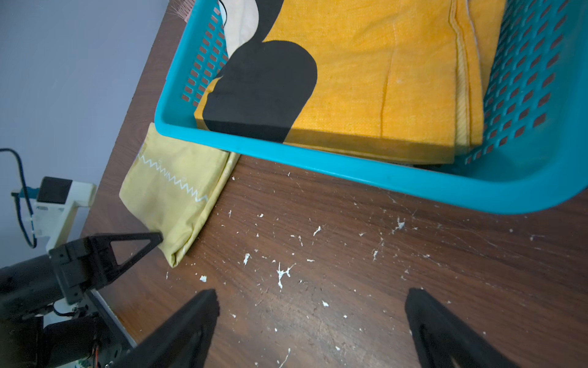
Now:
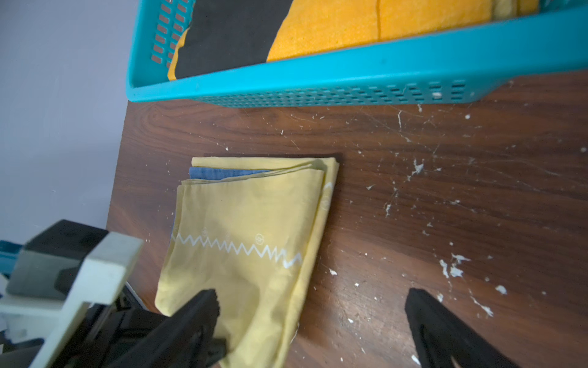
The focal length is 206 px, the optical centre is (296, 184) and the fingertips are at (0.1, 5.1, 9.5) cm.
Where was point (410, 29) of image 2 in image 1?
[403, 136]
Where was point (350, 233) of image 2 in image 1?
[342, 271]
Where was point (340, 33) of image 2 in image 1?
[353, 125]
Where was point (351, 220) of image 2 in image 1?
[344, 260]
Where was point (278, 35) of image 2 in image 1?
[303, 111]
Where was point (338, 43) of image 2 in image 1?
[351, 131]
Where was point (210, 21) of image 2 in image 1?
[240, 78]
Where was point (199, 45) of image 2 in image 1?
[230, 96]
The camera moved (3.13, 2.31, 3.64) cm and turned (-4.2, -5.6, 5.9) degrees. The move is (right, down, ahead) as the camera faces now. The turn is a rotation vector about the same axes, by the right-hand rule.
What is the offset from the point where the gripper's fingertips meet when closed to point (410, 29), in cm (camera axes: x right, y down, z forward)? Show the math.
Match in image 1: (403, 136)
Lens distortion: small
With the camera's turn undone = (403, 136) rotated by (4.2, 5.6, -5.9) degrees = (426, 104)
Shift in y = 104 − 29 = 75 px
Pixels from centre = 104 − 184 = -80 px
Depth = (focal length × move down − pixels from centre × move ahead) ÷ shift = (206 × 2.31 − (-80) × 3.64) ÷ 75 = (475.86 − (-291.2)) ÷ 75 = 767.06 ÷ 75 = 10.2 cm
Right of the camera ≈ 5.6 cm
Down from the camera ≈ -7.2 cm
From the fingertips = (right, down, depth) − fingertips = (5.6, -7.2, 10.2) − (0.1, 5.1, 9.5) = (5.5, -12.3, 0.7) cm
If I closed now, would that point be between the fingertips? no
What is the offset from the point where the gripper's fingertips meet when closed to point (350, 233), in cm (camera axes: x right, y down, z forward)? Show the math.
Match in image 1: (342, 271)
Lens distortion: small
With the camera's turn undone = (342, 271) rotated by (4.2, 5.6, -5.9) degrees = (370, 250)
Shift in x = 370 − 350 = 20 px
Pixels from centre = 370 − 296 = 74 px
Depth = (focal length × move right − pixels from centre × move ahead) ÷ shift = (206 × 3.13 − 74 × 3.64) ÷ 20 = (644.78 − 269.36) ÷ 20 = 375.42 ÷ 20 = 18.8 cm
Right of the camera ≈ 4.9 cm
Down from the camera ≈ 4.1 cm
From the fingertips = (right, down, depth) − fingertips = (4.9, 4.1, 18.8) − (0.1, 5.1, 9.5) = (4.8, -1.0, 9.3) cm
If I closed now, would that point be between the fingertips? no
